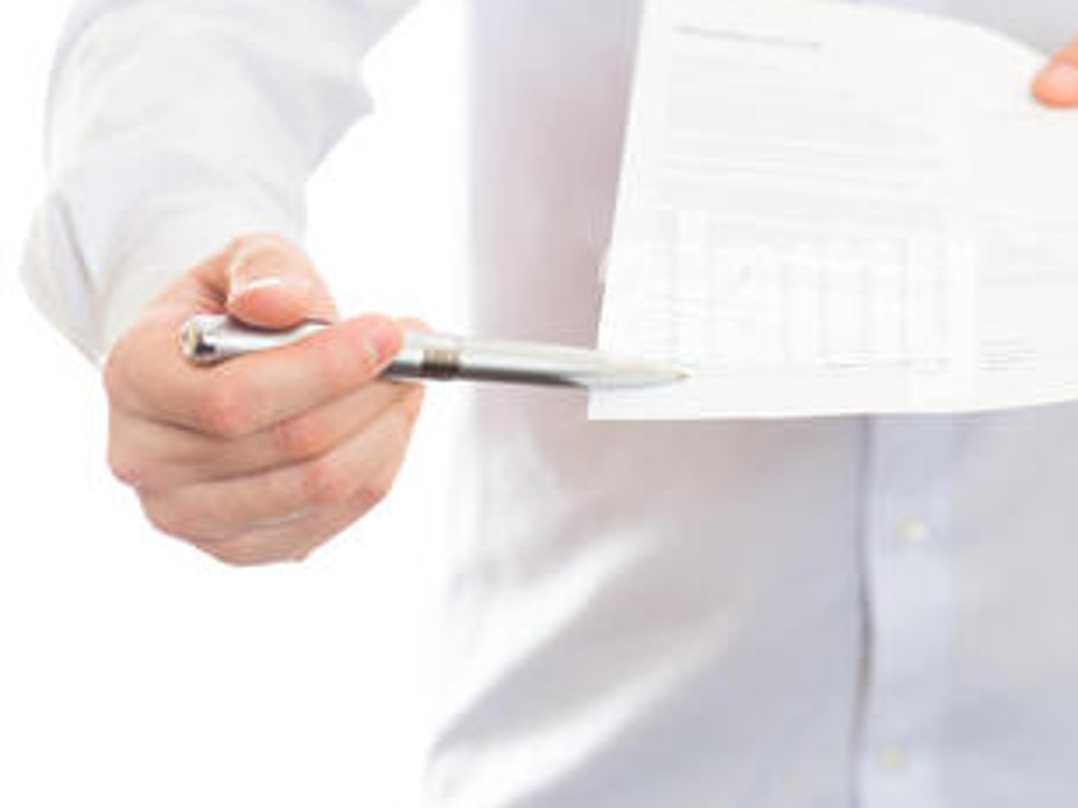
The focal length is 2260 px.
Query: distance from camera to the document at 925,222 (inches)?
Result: 27.4
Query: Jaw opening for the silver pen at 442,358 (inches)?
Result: 0.4
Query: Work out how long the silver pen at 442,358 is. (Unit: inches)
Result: 5.2
